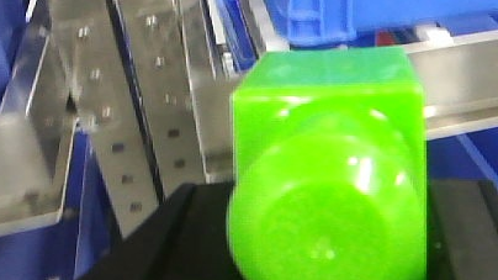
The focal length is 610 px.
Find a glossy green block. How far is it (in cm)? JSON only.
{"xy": [328, 211], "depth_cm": 8.6}
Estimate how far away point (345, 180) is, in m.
0.087
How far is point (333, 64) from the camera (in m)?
0.112
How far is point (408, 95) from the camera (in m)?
0.100
